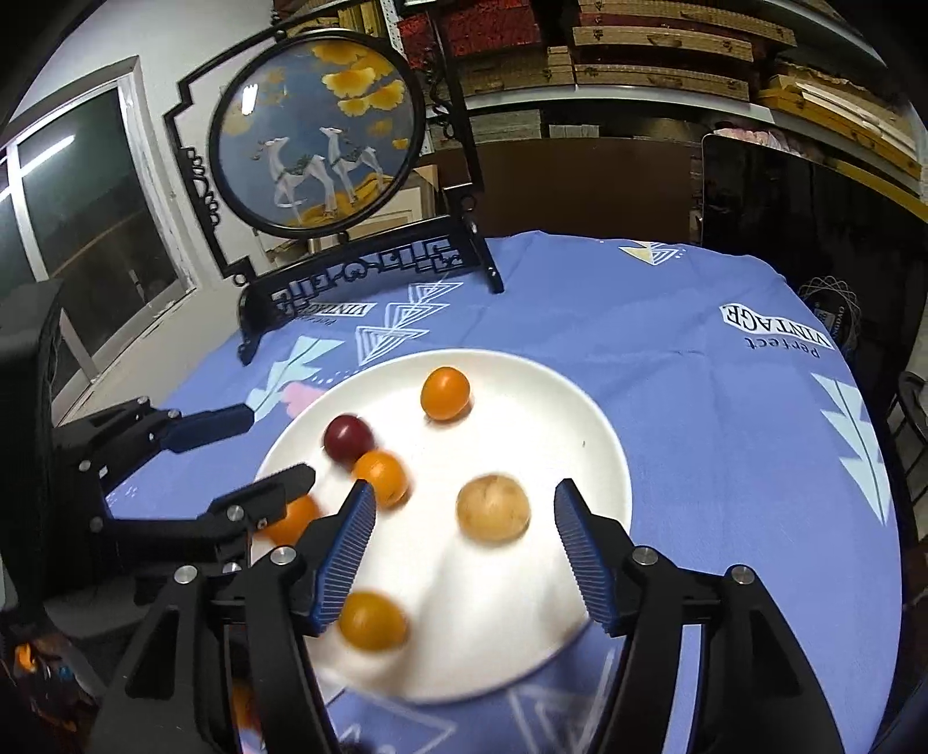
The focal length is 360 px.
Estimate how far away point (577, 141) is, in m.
0.828
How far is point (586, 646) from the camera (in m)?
0.147
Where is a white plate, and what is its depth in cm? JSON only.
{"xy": [580, 430], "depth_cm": 23.2}
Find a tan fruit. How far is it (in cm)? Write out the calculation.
Position in the image: (492, 508)
Endpoints: (456, 510), (530, 510)
Size in the image = 530 - 456 = 74 px
True size ≈ 4.2 cm
Depth = focal length * true size / size in the image = 360 * 4.2 / 74 = 20.4 cm
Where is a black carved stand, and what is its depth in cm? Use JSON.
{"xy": [316, 128], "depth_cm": 33.1}
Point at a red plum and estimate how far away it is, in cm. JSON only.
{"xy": [348, 437], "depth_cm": 24.0}
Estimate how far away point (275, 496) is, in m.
0.129
